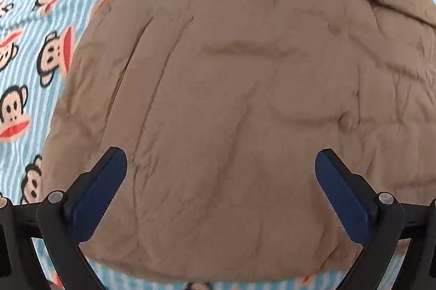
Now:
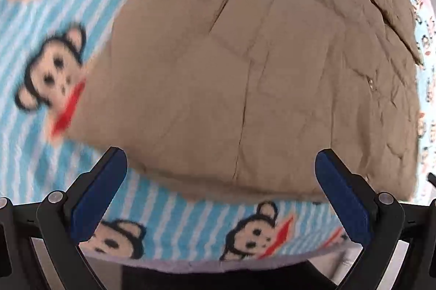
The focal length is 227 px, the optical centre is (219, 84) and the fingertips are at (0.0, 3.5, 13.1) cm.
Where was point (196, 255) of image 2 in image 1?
out of view
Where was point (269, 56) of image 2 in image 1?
[153, 156]
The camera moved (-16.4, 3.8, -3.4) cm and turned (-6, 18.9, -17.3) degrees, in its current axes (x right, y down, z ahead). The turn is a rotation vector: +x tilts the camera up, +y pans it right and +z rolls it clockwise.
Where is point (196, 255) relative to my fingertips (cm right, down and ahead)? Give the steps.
In image 1: out of view, so can't triangulate
Depth by eye ≈ 14.8 cm
Right of the camera ≈ -1.9 cm
Down from the camera ≈ 14.3 cm
From the fingertips = (right, down, depth) − fingertips = (-1.9, 14.3, 14.8) − (0.0, 3.5, 13.1) = (-1.9, 10.8, 1.7) cm
Would closing now pinch that exact spot? no
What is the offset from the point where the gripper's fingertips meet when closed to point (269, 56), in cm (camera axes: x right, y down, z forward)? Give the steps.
In image 1: (153, 156)
Lens distortion: small
With the camera's turn undone = (153, 156) rotated by (6, -18.9, 17.3) degrees = (44, 103)
Disparity in x = 44 − 269 = -225 px
Pixels from centre = 44 − 219 = -175 px
Depth = (focal length × move right − pixels from centre × move ahead) / disparity = (227 × (-16.4) − (-175) × (-3.4)) / (-225) = (-3722.8 − 595) / (-225) = -4317.8 / (-225) = 19.2 cm
Right of the camera = (x − centre x) × depth / focal length = (269 − 219) × 19.2 / 227 = 4.2 cm
Down from the camera = (y − centre y) × depth / focal length = (56 − 84) × 19.2 / 227 = -2.4 cm
From the fingertips = (right, down, depth) − fingertips = (4.2, -2.4, 19.2) − (0.0, 3.5, 13.1) = (4.2, -5.9, 6.1) cm
Would closing now pinch that exact spot? no
